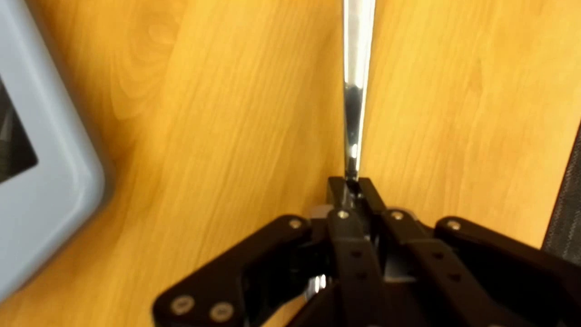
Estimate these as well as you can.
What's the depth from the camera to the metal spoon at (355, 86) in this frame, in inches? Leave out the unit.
5.8
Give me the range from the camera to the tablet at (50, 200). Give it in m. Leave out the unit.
0.144
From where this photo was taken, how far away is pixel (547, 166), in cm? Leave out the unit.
18.3
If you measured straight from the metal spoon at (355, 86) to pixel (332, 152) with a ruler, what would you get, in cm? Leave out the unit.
4.9
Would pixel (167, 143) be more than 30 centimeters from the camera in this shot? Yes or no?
No.
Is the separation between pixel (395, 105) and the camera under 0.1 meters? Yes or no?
No.
